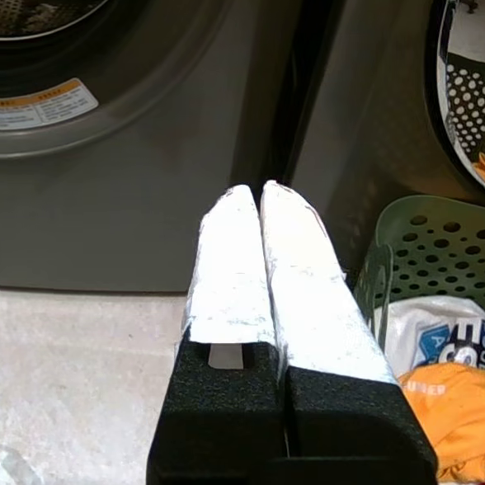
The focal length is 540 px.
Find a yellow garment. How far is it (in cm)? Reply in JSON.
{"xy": [477, 412], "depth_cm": 60.7}
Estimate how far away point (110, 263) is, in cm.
76.6
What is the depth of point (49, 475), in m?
0.663
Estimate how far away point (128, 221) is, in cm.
70.1
